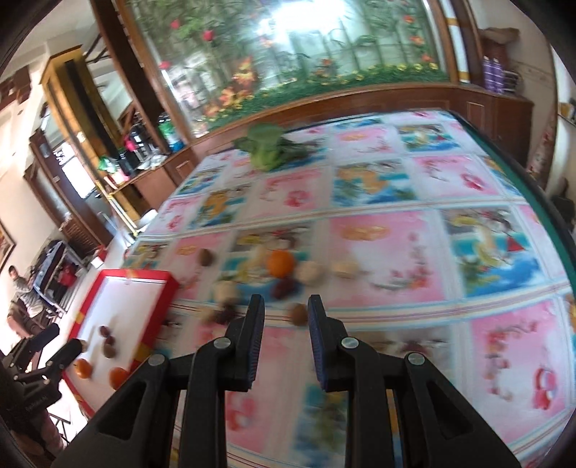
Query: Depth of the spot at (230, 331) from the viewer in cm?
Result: 8.7
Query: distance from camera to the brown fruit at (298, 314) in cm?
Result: 19.0
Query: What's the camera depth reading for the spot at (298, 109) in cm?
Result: 107.4
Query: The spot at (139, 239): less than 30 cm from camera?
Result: no
